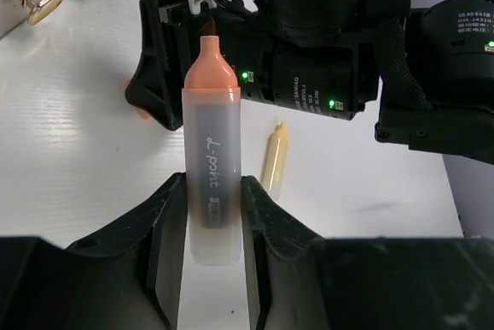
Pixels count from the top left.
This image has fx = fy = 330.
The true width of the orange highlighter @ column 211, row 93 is 2.3 cm.
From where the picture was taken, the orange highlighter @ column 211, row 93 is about 13.1 cm away.
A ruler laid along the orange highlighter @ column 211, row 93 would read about 9.7 cm.
